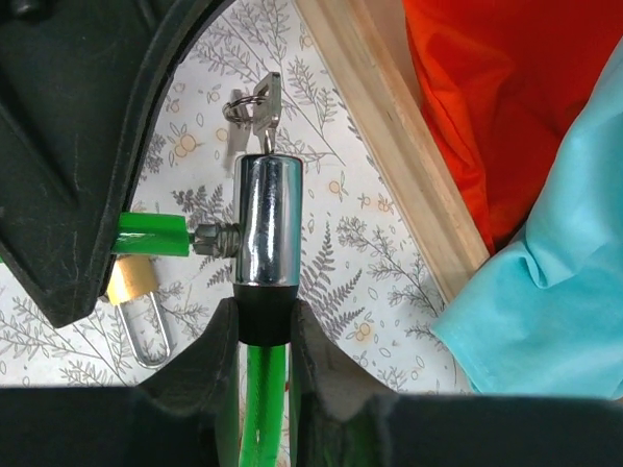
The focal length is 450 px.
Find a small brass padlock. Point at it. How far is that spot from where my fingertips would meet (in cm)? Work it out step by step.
Where the fingertips would meet: pixel (266, 310), depth ≈ 14.9 cm
Small brass padlock: pixel (133, 284), depth ≈ 27.2 cm
Ahead = object depth - fingertip depth = 27.2 - 14.9 = 12.3 cm
Right of the fingertips ≈ -8.1 cm
Down from the fingertips ≈ -0.1 cm
Straight-line distance = sqrt(ahead^2 + right^2 + down^2) = sqrt(12.3^2 + (-8.1)^2 + (-0.1)^2) = 14.7 cm
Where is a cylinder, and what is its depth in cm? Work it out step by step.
Pixel: (269, 172)
Edges: (267, 286), (268, 154)
Span in pixels = sqrt((268 - 267)^2 + (286 - 154)^2) = 132 px
Physical span ≈ 3.9 cm
Distance = focal length * physical span / span in pixels = 450 * 3.9 / 132 = 13.3 cm
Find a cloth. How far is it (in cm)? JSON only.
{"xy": [575, 318], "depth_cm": 29.9}
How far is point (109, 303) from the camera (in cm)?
28.0
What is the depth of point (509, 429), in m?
0.032
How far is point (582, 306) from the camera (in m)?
0.302
